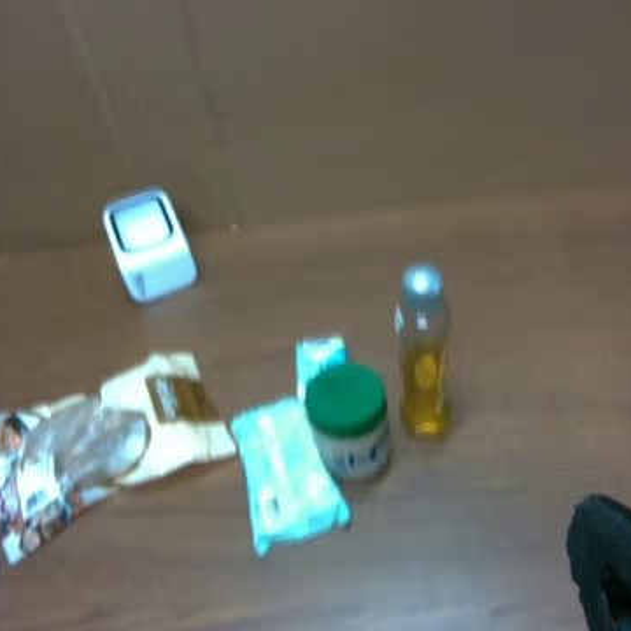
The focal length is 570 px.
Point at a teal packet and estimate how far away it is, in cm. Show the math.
Pixel: (297, 505)
Edge pixels: (258, 406), (306, 540)
Size in the image = √((306 - 258)² + (540 - 406)²) = 142 px
Actual size ≈ 12.5 cm
Distance = focal length · actual size / size in the image = 570 · 12.5 / 142 = 50.2 cm
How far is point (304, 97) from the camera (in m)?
0.703
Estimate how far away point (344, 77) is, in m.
0.685
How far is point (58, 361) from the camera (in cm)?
67.8
